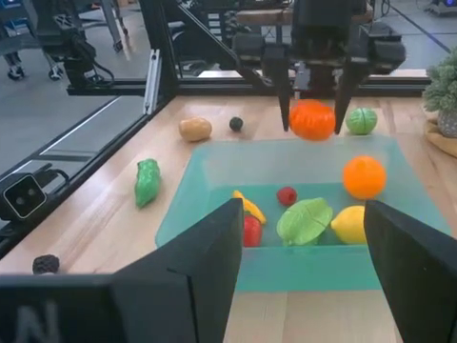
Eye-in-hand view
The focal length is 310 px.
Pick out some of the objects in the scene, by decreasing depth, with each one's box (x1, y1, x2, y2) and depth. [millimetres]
- brown potato: [179, 117, 212, 142], 533 mm
- teal plastic bin: [156, 135, 450, 292], 426 mm
- green leafy vegetable: [134, 158, 161, 208], 405 mm
- green leafy vegetable: [277, 198, 333, 246], 318 mm
- yellow lemon: [330, 206, 367, 244], 316 mm

